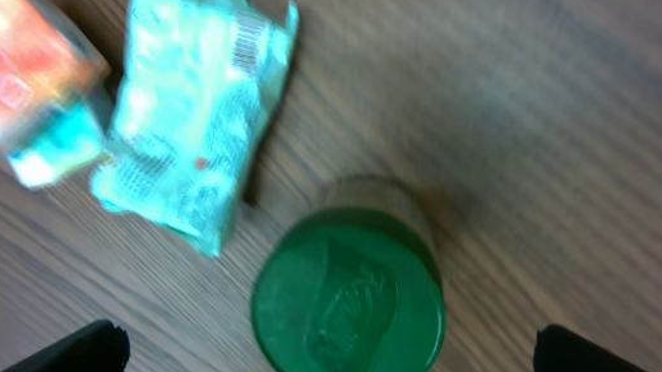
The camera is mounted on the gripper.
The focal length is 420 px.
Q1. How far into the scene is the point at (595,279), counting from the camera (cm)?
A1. 19.9 centimetres

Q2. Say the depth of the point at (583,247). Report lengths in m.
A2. 0.197 metres

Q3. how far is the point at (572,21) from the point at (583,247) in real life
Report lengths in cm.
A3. 10.6 centimetres

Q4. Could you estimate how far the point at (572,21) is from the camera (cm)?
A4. 18.0 centimetres

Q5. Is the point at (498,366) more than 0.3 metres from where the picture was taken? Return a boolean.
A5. False

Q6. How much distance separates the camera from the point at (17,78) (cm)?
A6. 17.8 centimetres

